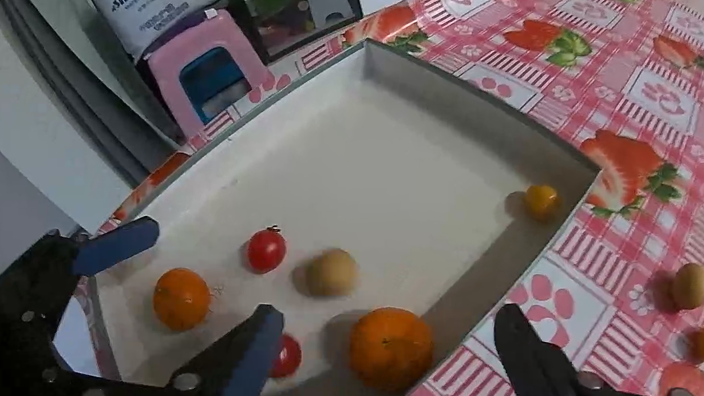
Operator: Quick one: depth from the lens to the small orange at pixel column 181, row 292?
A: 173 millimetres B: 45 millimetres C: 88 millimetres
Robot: A
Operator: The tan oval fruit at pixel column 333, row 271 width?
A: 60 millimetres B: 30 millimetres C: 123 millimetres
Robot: B
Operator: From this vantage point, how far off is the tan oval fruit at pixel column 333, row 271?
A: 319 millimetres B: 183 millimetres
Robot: B
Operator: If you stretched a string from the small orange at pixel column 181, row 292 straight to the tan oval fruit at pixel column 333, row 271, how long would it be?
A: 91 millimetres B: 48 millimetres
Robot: A
